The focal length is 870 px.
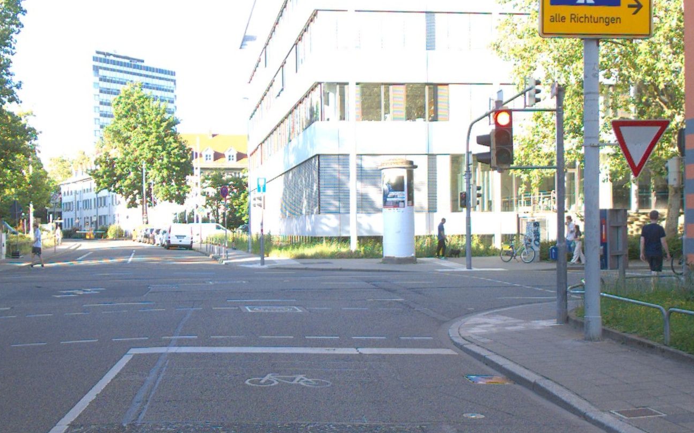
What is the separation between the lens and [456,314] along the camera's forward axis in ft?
52.4

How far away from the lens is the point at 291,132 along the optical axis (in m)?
59.4

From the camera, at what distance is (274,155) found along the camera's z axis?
71.6 metres

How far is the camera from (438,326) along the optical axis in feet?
46.9

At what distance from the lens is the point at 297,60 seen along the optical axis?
55.8m

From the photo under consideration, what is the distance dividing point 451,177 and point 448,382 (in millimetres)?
48714

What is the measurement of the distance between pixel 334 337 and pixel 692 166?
8.96 m

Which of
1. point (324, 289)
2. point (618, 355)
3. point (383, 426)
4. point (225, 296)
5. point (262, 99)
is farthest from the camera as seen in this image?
point (262, 99)

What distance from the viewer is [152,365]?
9.86 m

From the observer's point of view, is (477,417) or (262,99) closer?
(477,417)

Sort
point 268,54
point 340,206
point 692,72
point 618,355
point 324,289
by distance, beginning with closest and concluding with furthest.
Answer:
point 618,355 < point 692,72 < point 324,289 < point 340,206 < point 268,54

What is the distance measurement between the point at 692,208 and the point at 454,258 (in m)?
21.2

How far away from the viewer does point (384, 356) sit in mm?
10958

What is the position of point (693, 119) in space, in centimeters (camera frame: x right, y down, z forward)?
(684, -183, 1760)

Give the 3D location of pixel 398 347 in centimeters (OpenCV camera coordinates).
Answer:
(69, 168, 1170)

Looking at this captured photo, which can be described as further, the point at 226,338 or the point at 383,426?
the point at 226,338

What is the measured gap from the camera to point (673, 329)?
10.7 meters

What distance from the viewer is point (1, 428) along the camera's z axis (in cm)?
689

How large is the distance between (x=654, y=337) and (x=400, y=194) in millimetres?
25870

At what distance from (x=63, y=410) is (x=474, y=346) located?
5925mm

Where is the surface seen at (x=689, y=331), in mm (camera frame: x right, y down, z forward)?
(3965, 1280, 10284)

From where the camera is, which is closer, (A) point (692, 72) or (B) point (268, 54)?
(A) point (692, 72)

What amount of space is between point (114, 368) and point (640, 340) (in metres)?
6.30
